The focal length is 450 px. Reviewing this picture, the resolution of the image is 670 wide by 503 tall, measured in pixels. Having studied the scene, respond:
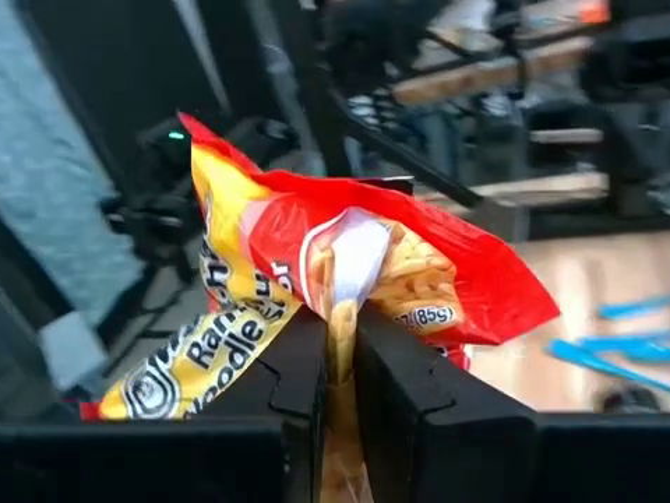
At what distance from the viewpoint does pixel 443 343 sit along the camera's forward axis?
10.9cm

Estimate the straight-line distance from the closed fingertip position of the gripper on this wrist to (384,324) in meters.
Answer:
0.021

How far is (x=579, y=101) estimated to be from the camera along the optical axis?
419mm

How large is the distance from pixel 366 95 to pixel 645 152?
157.3 cm

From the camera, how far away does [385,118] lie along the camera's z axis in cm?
184.7

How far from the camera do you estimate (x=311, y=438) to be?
0.201ft

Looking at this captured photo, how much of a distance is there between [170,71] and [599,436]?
3603mm

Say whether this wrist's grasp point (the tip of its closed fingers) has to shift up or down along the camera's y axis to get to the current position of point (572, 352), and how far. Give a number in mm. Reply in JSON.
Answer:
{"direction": "down", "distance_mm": 82}

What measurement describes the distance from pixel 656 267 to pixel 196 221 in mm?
591

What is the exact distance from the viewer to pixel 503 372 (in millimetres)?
473

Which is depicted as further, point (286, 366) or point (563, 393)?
point (563, 393)

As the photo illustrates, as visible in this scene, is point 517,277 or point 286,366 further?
point 517,277

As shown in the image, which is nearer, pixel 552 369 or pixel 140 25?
pixel 552 369

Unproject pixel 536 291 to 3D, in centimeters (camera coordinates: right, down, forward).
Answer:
(5.0, 1.0, 11.7)

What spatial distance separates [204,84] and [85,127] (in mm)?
1213

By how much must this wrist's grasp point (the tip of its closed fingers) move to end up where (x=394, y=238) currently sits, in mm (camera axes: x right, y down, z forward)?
(12, -22, -3)

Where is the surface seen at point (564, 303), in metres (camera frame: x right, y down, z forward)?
(0.255, 0.059, 0.530)

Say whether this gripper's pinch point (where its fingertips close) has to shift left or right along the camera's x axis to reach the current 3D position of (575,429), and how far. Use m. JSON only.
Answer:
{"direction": "right", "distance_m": 0.017}

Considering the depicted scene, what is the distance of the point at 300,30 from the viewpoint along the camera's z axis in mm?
579

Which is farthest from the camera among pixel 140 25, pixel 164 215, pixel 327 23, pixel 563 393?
pixel 140 25

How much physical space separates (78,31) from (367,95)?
6.256 ft

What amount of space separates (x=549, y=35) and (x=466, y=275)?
169.9cm

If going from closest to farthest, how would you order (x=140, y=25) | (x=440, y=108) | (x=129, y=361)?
1. (x=440, y=108)
2. (x=129, y=361)
3. (x=140, y=25)

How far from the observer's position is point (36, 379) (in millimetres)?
1148

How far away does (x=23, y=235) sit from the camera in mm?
1981

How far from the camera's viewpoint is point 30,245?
2.003 meters

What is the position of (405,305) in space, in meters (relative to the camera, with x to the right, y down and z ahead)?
(0.016, 0.012, 0.105)
